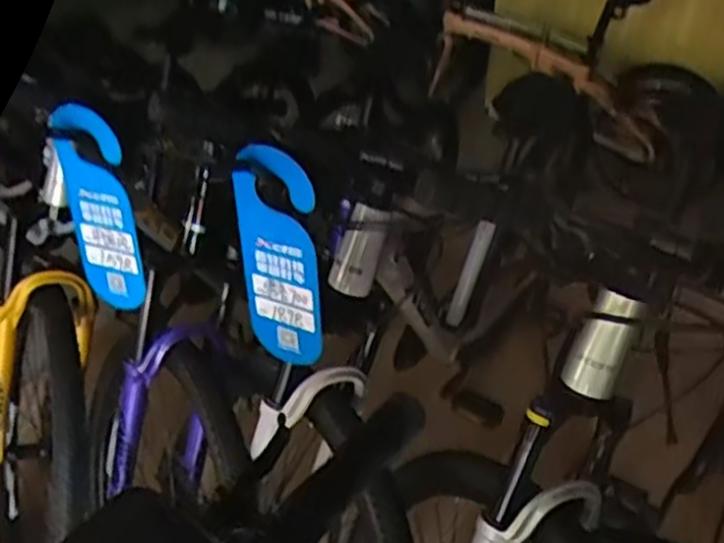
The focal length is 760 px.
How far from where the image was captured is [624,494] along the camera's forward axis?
134.7 cm

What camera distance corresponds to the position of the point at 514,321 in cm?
158.1

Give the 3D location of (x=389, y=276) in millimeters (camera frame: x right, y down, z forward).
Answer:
(40, 8, 1110)

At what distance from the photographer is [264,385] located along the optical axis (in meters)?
1.19

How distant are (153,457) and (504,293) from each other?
28.95 inches

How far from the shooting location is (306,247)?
765 millimetres

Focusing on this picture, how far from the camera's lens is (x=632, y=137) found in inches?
96.55

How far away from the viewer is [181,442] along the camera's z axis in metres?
1.24

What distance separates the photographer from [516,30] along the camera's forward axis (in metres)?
2.58

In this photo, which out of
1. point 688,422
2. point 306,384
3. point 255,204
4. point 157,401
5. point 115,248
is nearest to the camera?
point 255,204

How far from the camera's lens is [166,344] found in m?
1.11

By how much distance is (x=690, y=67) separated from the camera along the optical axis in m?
2.56

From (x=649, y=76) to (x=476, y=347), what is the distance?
4.146 ft

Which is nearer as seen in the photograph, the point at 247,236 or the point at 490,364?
the point at 247,236

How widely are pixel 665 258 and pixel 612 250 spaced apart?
0.09 meters

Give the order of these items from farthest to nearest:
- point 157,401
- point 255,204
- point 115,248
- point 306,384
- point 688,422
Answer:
point 688,422 → point 157,401 → point 306,384 → point 115,248 → point 255,204

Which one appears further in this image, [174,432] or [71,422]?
[174,432]

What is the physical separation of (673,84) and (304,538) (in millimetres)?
2195

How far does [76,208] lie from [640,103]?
1.91 metres

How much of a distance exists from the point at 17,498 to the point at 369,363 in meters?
0.82

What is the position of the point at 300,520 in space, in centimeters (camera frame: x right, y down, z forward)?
(-3.6, 14.6, 44.2)

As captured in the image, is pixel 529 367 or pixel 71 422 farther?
pixel 529 367

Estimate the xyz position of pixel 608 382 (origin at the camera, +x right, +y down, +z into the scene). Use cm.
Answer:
(27.2, 12.2, 83.5)
